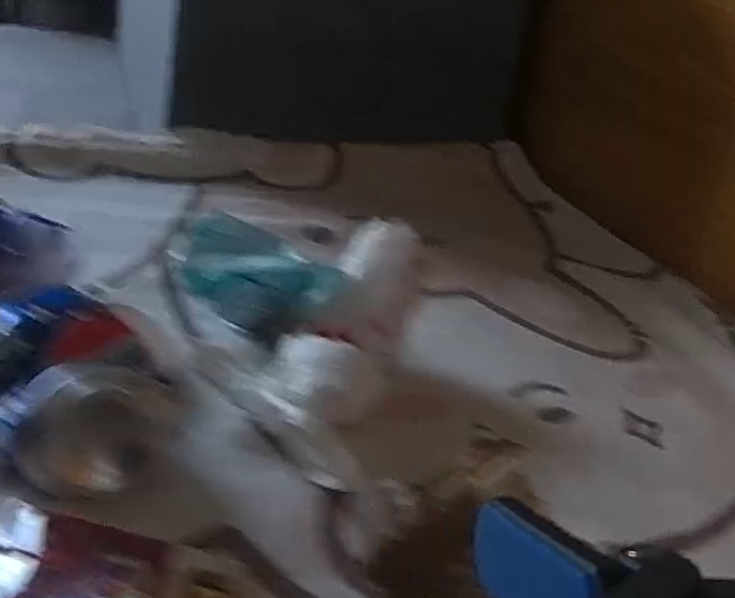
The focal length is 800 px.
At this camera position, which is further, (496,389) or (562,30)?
(562,30)

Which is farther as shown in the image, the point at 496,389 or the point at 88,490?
the point at 496,389

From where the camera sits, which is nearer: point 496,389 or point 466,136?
point 496,389

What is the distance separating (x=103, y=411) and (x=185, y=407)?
0.275ft

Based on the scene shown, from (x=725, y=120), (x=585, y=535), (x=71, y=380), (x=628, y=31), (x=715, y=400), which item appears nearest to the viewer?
(x=71, y=380)

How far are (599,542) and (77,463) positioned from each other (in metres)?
0.233

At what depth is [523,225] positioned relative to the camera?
694 mm

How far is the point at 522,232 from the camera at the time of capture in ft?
2.208

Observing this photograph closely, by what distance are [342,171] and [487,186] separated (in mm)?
146

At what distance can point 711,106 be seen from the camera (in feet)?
1.834

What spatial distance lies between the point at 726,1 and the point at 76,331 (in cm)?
51.0

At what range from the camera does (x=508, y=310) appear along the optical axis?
1.771 feet

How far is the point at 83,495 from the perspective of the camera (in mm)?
303

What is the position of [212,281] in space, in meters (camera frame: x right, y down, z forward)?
(-0.084, -0.009, 0.429)

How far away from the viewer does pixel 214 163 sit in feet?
2.197

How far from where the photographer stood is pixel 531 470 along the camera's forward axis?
0.388 meters

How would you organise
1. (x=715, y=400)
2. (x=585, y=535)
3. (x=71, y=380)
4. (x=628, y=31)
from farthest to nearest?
(x=628, y=31) → (x=715, y=400) → (x=585, y=535) → (x=71, y=380)

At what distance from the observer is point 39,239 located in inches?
16.37

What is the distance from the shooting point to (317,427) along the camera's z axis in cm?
37.4

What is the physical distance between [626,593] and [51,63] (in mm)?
1104

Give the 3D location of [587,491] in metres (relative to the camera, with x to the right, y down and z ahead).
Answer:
(0.111, 0.094, 0.377)

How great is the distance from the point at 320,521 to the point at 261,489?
3.1 centimetres

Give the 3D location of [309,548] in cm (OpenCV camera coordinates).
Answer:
(-2.2, 10.2, 31.5)
